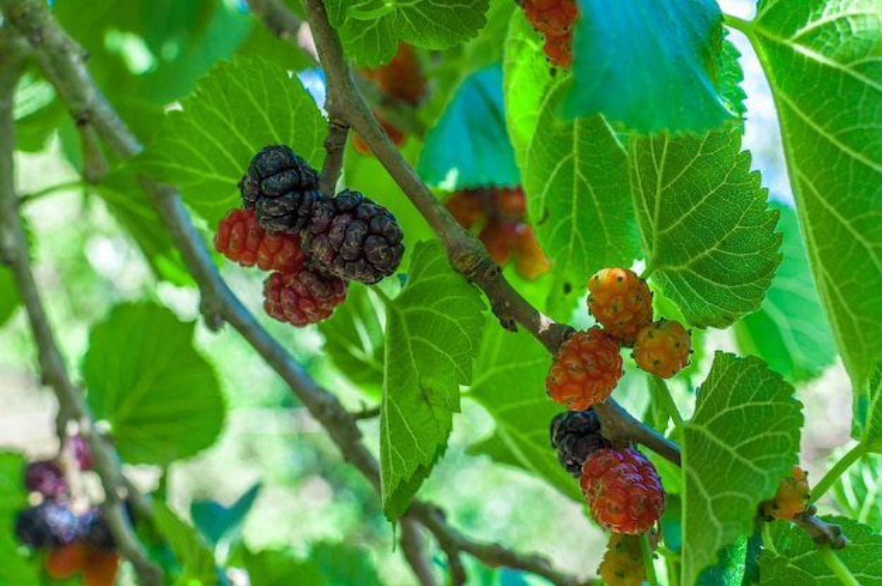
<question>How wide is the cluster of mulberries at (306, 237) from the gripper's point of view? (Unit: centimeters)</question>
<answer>3.4 centimeters</answer>
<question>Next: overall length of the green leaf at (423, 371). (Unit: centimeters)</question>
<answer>5.4 centimeters</answer>
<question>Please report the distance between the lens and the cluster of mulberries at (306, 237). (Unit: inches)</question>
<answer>12.0 inches</answer>
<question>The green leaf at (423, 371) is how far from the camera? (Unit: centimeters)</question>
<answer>29.4 centimeters</answer>
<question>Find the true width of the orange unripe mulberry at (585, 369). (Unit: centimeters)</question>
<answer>1.6 centimeters</answer>
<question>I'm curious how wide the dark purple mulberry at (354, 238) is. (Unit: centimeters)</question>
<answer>1.6 centimeters</answer>
